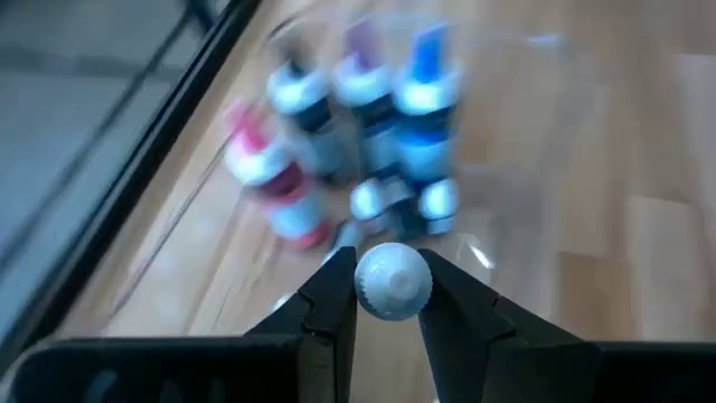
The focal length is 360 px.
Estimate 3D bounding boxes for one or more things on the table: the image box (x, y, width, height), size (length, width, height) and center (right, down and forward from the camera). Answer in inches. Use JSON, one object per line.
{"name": "pink ink bottle", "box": [225, 105, 105, 144], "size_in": [1.4, 1.3, 4.2], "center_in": [-1.7, -0.1, 8.7]}

